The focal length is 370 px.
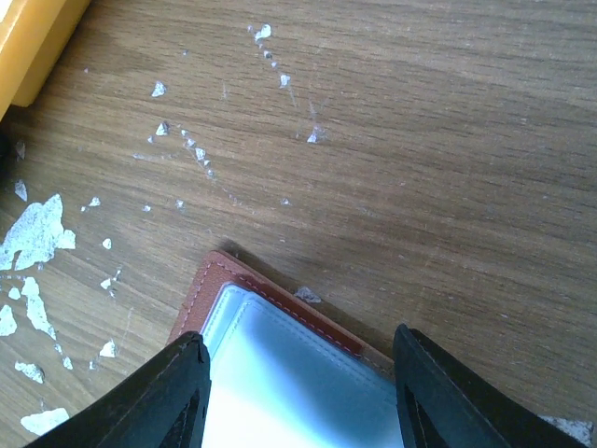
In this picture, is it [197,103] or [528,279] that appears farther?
[197,103]

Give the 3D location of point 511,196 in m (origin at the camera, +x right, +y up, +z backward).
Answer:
(0.054, 0.007, -0.092)

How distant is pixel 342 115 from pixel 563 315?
0.078m

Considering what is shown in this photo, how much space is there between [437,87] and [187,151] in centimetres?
8.4

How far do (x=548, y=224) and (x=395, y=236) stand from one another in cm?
3.7

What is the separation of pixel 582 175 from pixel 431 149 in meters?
0.036

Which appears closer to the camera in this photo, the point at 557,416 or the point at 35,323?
the point at 557,416

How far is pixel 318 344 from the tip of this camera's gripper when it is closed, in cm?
0.7

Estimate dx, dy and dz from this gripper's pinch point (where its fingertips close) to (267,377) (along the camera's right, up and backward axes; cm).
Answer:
(-1.0, -1.1, -1.0)

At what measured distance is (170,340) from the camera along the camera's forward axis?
126mm

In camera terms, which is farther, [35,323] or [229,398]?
[35,323]

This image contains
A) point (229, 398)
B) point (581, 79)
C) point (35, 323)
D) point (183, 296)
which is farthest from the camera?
point (35, 323)

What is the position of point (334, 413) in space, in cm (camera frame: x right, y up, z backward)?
(0.9, -5.1, -9.9)

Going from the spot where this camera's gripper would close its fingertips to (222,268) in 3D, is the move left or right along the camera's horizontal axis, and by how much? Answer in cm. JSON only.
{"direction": "left", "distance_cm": 2.6}

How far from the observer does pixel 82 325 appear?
149 mm

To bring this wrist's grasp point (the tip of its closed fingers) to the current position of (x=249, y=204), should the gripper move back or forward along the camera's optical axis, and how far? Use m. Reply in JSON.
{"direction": "forward", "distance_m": 0.025}

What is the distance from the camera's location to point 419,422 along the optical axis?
8.3cm

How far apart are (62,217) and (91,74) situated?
61mm

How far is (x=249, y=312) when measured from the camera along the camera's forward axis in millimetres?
108

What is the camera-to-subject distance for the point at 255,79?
0.393 ft

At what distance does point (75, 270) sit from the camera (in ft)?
0.496

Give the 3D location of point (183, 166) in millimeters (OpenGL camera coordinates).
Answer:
(-42, 21, -131)

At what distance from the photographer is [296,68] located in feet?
0.376

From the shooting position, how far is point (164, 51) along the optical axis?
13.4 cm

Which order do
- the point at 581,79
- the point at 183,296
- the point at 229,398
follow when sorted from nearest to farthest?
the point at 581,79
the point at 229,398
the point at 183,296

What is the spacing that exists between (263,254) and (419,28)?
80 mm

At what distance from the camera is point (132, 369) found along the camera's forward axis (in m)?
0.139
